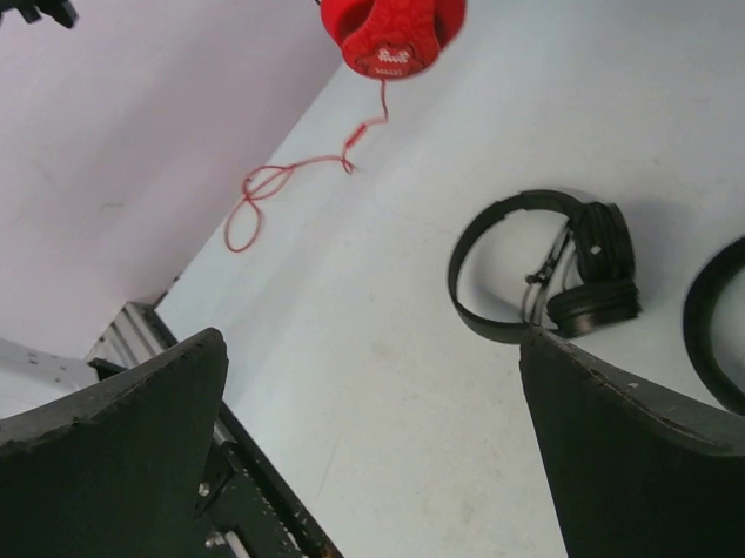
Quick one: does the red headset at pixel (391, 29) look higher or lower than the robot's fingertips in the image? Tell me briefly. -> In the image, the red headset at pixel (391, 29) appears higher than the robot's fingertips.
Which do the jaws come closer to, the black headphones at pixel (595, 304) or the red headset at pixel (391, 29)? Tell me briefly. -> the red headset
